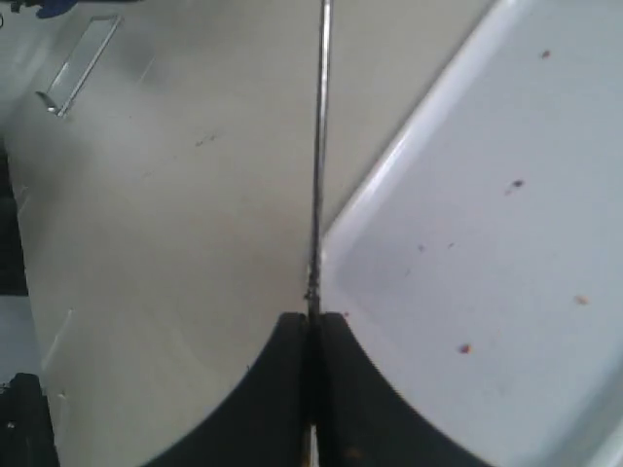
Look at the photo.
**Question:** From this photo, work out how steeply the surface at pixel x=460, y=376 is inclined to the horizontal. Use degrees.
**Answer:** 1 degree

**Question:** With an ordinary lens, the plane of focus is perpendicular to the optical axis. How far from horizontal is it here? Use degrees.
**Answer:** 50 degrees

